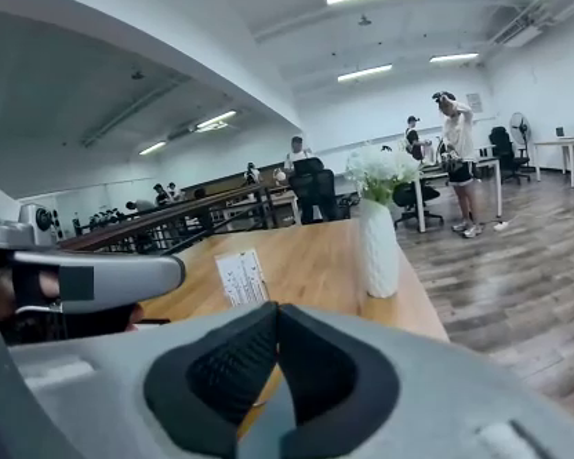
In camera coordinates, the spot at pixel 304,7 has a depth of 218 cm.
The picture puts the spot at pixel 160,290 at a depth of 12 cm.
The distance from the camera to the spot at pixel 358,46 is 338 cm.
